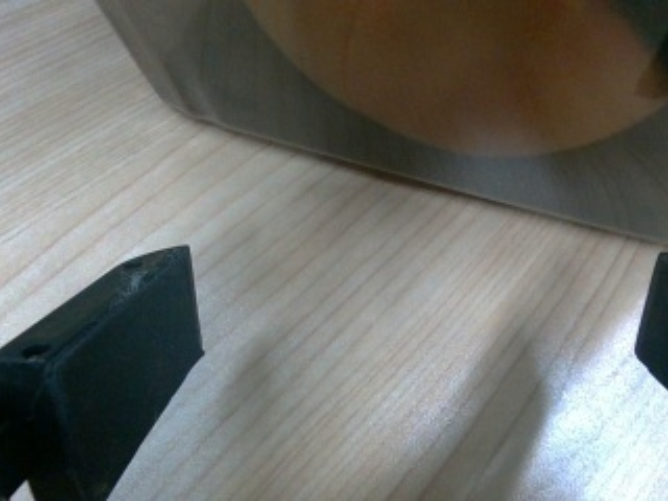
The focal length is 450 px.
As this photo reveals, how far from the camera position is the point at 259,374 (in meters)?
0.114

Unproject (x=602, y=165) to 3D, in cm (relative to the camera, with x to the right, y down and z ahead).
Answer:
(5.4, -1.7, 8.6)

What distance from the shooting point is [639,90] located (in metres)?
0.067

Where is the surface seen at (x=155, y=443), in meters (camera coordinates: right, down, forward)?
(-0.041, 0.044, 0.107)

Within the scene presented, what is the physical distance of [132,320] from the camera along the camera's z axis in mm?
70

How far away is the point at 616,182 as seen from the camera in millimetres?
89

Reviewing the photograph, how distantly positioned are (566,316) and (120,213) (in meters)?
0.127

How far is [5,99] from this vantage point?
14.8 cm

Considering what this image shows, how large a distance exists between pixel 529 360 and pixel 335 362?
5.1 cm

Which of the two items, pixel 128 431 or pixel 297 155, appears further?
pixel 297 155

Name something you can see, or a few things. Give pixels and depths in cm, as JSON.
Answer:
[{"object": "box wall", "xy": [456, 134], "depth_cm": 9.1}]

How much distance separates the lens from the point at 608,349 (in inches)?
4.51

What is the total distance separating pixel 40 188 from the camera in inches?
5.32

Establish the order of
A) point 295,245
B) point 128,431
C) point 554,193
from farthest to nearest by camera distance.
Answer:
1. point 295,245
2. point 554,193
3. point 128,431

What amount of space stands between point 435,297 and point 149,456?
7.8 cm

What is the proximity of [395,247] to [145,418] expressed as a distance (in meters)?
0.076

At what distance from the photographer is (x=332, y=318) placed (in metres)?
0.119

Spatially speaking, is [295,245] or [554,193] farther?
[295,245]
